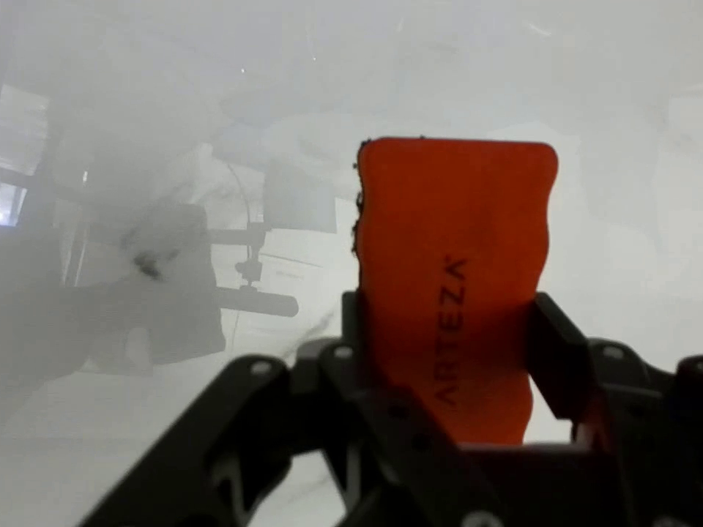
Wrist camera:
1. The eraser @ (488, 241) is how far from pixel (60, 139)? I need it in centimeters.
20.7 cm
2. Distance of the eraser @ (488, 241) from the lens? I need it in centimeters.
15.1 cm
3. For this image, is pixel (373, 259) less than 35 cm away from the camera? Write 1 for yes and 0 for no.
1
